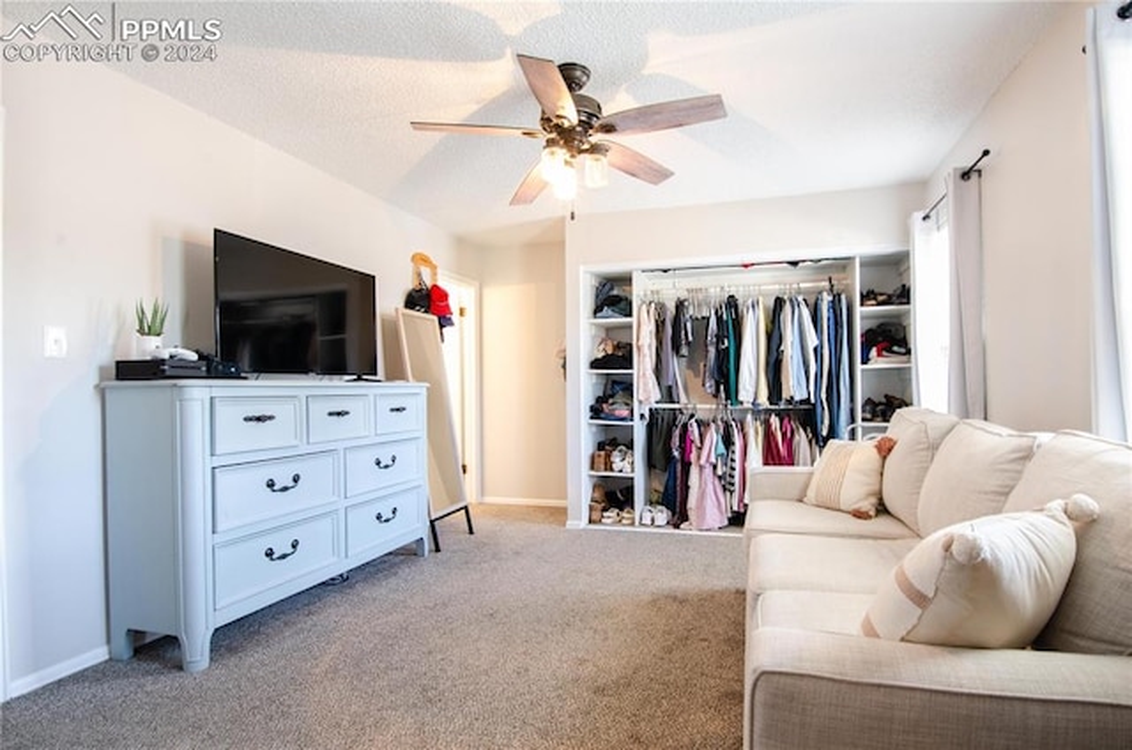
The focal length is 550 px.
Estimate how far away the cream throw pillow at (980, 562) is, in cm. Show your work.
Opposite edges: (861, 631), (1098, 505)
Real span ≈ 43.6 cm
Span in pixels = √((1098 - 861)² + (631 - 505)²) = 268 px
Depth = focal length × real span / span in pixels = 550 × 43.6 / 268 = 89.5 cm
